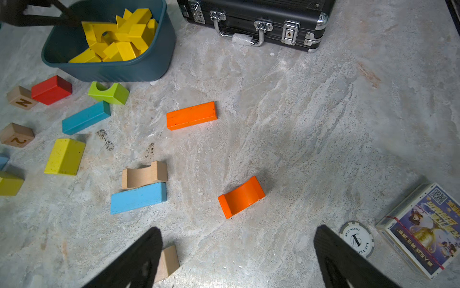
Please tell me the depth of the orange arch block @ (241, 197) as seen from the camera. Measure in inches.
9.4 in
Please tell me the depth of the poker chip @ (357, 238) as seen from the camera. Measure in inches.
8.4 in
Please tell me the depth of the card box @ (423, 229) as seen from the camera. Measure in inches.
7.8 in
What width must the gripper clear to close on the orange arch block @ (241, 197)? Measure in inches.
1.2 in
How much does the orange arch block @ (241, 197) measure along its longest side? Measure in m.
0.059 m
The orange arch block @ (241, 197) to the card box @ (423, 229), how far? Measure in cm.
22.7 cm
